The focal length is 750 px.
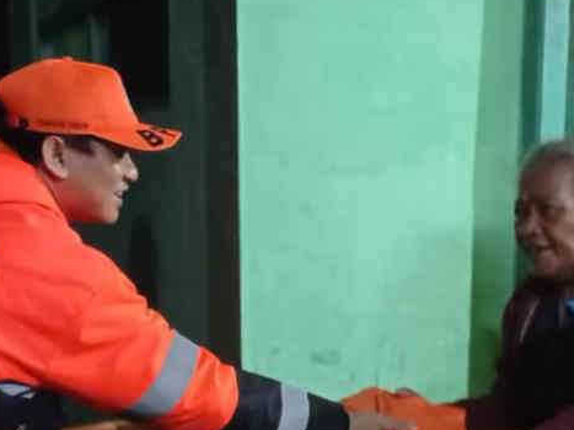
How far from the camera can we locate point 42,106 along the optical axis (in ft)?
4.47

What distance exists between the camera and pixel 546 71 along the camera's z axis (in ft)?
6.56

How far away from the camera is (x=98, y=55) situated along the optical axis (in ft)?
10.5

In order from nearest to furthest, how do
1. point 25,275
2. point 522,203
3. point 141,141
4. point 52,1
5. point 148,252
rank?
1. point 25,275
2. point 141,141
3. point 522,203
4. point 148,252
5. point 52,1

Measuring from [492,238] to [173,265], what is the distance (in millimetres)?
960

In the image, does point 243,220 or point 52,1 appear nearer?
point 243,220

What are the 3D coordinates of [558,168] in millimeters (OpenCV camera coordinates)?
(557, -93, 1590)

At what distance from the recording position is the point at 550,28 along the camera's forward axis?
1.99 m

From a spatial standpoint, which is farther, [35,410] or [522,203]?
[522,203]

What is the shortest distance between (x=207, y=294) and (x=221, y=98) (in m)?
0.54

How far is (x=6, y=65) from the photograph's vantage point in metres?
4.94

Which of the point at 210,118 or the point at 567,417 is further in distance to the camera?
the point at 210,118

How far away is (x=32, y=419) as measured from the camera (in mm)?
1248

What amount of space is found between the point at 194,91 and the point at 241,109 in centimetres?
30

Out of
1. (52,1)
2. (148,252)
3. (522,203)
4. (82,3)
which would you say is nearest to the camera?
(522,203)

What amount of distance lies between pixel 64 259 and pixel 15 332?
141 millimetres

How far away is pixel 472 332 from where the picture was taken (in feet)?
6.66

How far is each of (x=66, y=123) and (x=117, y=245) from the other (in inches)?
65.5

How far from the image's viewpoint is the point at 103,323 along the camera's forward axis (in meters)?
1.23

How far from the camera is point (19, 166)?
1.29 m

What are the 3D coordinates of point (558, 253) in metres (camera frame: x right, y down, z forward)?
(0.56, 0.08, 1.60)

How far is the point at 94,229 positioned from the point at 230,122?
1.67 meters

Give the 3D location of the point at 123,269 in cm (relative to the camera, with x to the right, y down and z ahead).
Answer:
(-64, 21, 291)
